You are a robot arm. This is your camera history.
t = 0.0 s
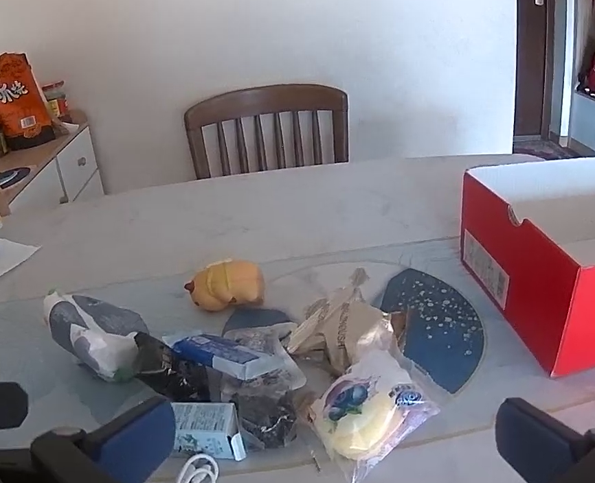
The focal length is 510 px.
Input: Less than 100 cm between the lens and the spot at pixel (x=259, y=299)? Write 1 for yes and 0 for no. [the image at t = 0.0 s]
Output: 1
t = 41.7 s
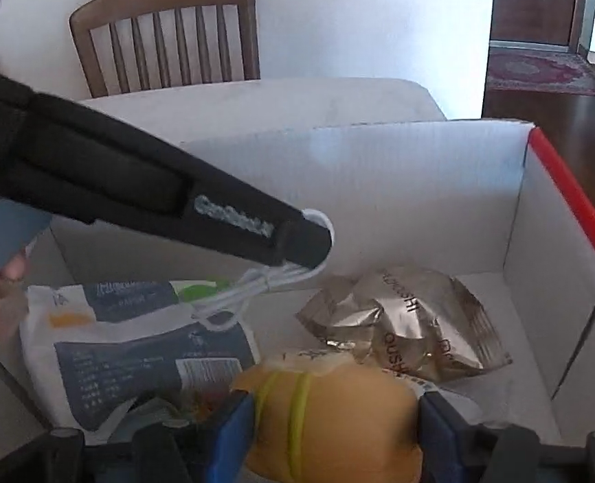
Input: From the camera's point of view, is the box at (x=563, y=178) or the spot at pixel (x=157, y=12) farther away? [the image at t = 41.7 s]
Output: the spot at pixel (x=157, y=12)
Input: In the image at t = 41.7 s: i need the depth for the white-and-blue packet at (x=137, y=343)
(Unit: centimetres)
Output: 21.9 cm
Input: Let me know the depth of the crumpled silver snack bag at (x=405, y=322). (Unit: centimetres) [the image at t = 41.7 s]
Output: 22.8 cm
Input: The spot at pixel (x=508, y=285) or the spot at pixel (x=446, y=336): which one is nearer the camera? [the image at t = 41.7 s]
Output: the spot at pixel (x=446, y=336)
